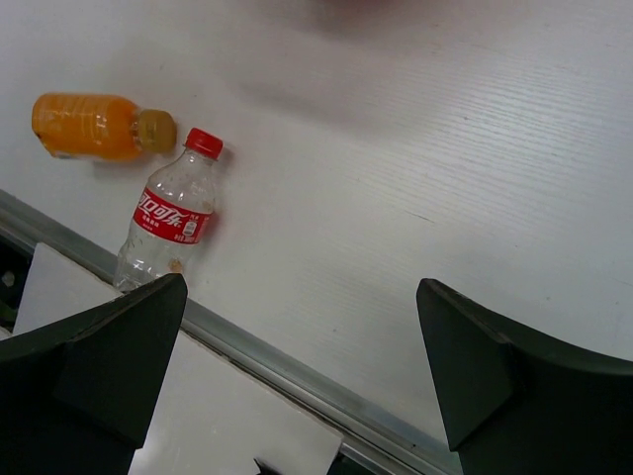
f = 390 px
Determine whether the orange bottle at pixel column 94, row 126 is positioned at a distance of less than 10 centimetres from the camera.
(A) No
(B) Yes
(A)
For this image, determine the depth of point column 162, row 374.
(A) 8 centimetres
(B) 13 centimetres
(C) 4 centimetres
(B)
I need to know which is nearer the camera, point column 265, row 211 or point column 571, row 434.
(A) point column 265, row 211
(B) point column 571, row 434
(B)
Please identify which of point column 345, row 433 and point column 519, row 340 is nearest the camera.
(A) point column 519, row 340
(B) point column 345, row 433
(A)
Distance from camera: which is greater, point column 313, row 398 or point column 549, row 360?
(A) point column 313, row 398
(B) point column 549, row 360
(A)
